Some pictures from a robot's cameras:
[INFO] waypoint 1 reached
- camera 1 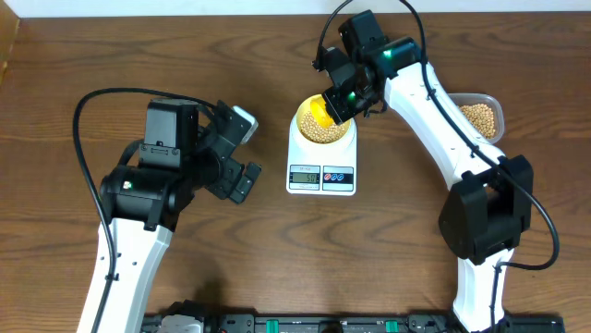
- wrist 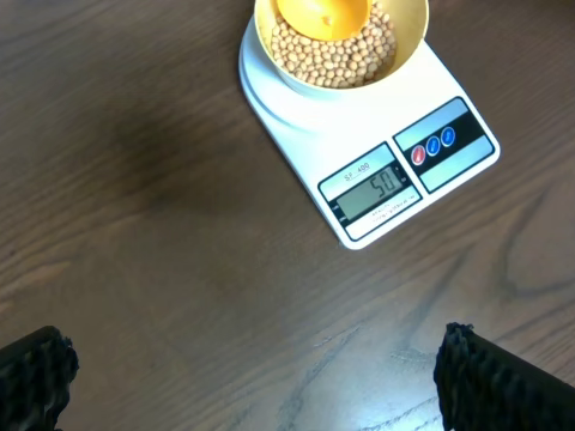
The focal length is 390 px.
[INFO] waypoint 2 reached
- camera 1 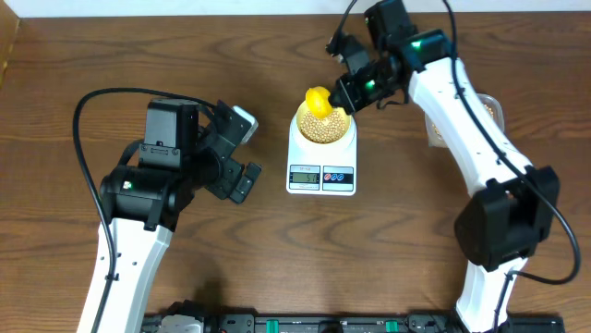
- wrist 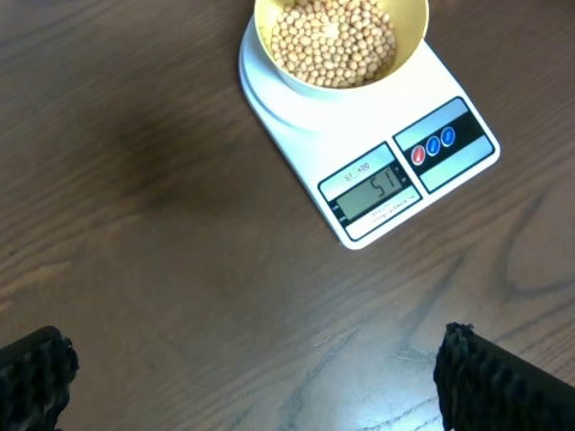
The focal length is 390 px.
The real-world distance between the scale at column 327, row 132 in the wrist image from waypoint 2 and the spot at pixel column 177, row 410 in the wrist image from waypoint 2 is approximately 251 millimeters.
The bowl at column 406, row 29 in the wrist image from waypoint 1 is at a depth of 295 millimeters.
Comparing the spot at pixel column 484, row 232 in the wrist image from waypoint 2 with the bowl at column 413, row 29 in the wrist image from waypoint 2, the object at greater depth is the spot at pixel column 484, row 232 in the wrist image from waypoint 2.
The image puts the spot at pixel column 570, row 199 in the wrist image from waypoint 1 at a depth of 339 millimeters.
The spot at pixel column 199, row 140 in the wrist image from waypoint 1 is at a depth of 339 millimeters.
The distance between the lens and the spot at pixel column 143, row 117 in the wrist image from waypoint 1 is 341 millimeters.
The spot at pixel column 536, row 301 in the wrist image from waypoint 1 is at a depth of 323 millimeters.
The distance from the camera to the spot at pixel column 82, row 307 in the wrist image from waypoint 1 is 310 millimeters.
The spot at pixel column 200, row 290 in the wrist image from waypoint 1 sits 316 millimeters from the camera.
